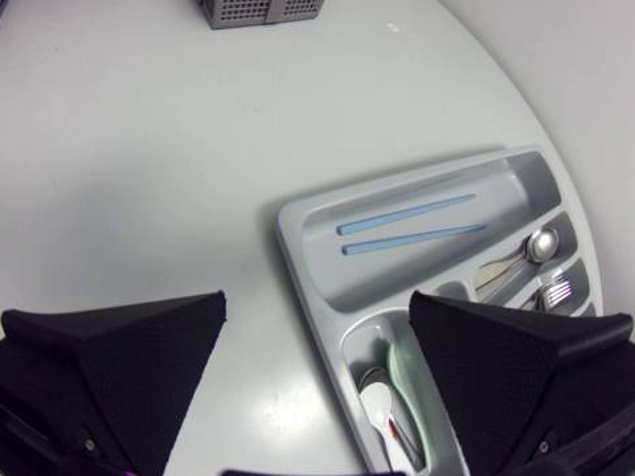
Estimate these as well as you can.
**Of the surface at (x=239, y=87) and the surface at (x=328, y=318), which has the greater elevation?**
surface at (x=328, y=318)

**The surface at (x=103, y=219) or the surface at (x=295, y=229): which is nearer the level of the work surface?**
surface at (x=103, y=219)

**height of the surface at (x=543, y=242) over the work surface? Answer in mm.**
23

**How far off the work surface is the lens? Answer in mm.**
216

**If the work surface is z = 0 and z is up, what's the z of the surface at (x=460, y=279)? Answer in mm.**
46

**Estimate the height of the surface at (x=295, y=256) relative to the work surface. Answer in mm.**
33

